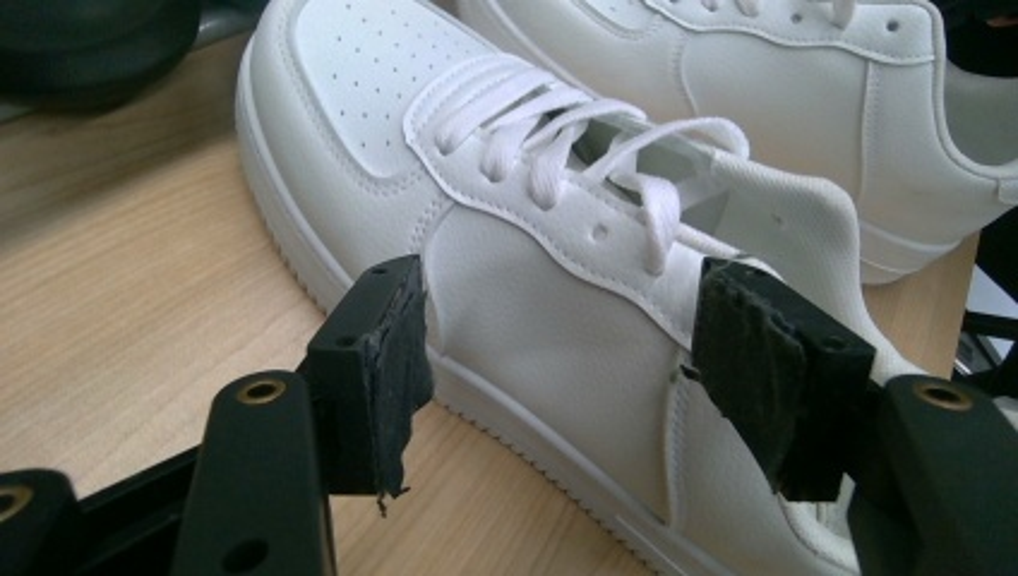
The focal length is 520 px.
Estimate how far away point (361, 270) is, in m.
0.152
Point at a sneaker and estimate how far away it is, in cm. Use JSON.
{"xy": [426, 150], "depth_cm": 14.3}
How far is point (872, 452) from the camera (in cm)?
6.9
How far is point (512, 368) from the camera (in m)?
0.147
